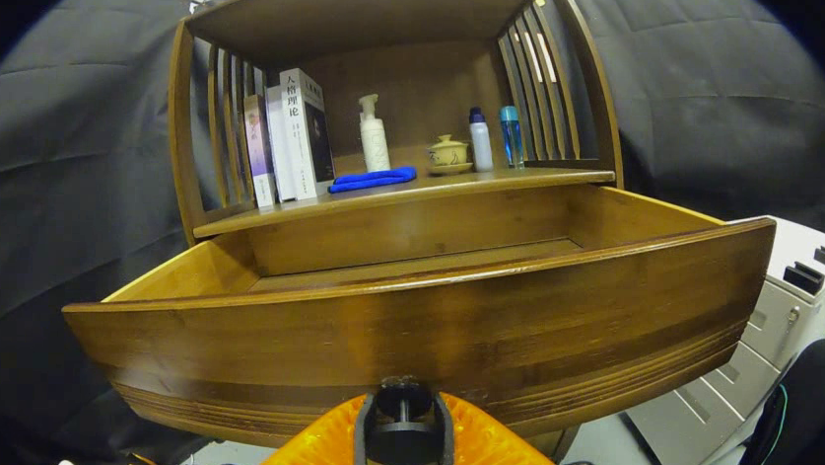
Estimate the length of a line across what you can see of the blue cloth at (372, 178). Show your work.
True size: about 14.7 cm
Endpoints: (330, 185), (416, 172)
Apparent size = sqrt((416 - 330)^2 + (185 - 172)^2) = 87 px
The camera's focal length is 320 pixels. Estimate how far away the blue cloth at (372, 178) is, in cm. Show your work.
Depth = focal length * true size / apparent size = 320 * 14.7 / 87 = 54.1 cm
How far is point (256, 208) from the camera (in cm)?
48.7
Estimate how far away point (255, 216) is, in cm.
34.9
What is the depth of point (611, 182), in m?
0.31
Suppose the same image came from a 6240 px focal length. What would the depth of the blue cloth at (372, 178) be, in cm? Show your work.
Depth = focal length * true size / apparent size = 6240 * 14.7 / 87 = 1054.3 cm
